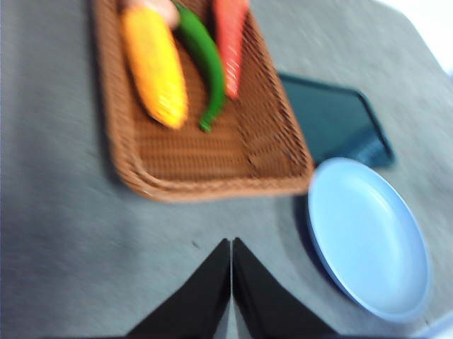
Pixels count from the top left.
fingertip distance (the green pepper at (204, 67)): 0.298 meters
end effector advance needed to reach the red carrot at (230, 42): 0.312 meters
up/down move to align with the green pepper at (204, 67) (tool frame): up: 0.052 meters
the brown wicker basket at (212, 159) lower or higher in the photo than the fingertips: higher
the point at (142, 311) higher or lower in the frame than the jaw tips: lower
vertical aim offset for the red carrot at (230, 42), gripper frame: up: 0.079 meters
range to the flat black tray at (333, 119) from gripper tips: 0.434 meters
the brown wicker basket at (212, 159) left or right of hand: left
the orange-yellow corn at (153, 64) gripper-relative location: left: 0.074 meters, then up: 0.058 meters, then forward: 0.213 meters
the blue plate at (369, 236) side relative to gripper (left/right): right
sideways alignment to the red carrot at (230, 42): left: 0.003 meters
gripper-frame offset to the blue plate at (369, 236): right: 0.178 meters, then down: 0.159 meters, then forward: 0.260 meters
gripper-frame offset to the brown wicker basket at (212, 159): left: 0.021 meters, then down: 0.038 meters, then forward: 0.217 meters
